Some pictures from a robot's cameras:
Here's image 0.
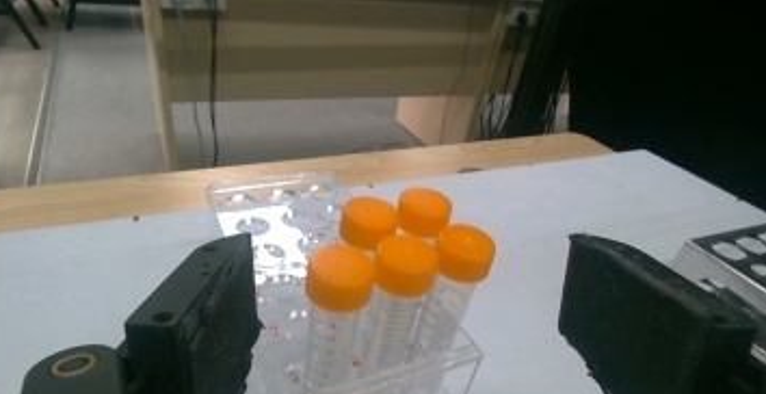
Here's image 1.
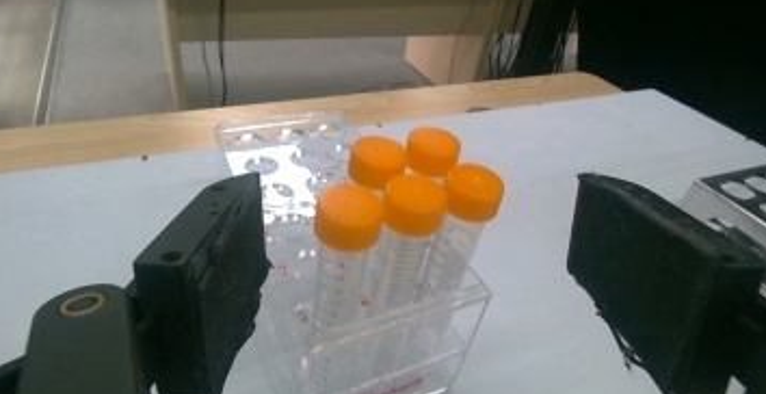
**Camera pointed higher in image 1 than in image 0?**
no

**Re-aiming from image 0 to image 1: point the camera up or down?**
down

